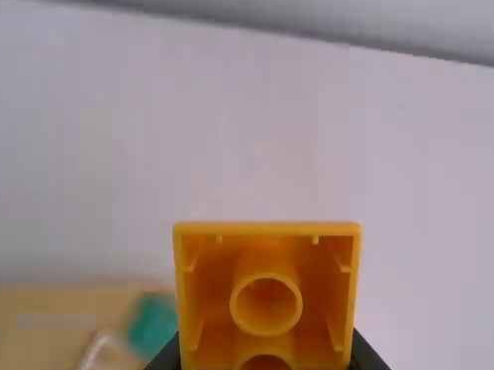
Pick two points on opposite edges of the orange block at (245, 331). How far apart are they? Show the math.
Real span ≈ 3.0 cm
Edges: (180, 331), (351, 331)
Apparent span = 351 - 180 = 171 px
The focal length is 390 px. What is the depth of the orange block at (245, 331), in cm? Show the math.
Depth = focal length * real span / apparent span = 390 * 3.0 / 171 = 6.8 cm
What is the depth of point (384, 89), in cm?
32.6
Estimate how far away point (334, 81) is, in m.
0.314
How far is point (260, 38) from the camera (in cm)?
30.3
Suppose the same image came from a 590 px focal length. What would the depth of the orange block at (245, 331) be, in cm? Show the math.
Depth = focal length * real span / apparent span = 590 * 3.0 / 171 = 10.4 cm
